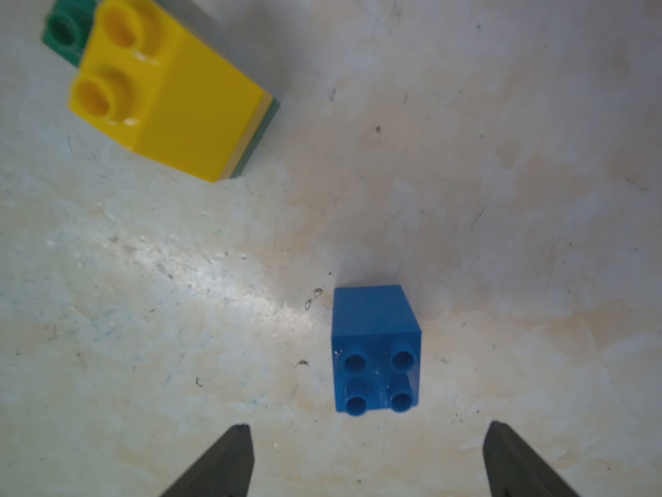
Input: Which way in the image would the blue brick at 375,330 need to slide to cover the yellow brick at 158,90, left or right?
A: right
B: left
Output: B
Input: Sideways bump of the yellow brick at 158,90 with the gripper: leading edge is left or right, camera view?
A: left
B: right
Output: A
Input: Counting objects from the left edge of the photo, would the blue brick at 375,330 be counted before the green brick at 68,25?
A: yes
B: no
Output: B
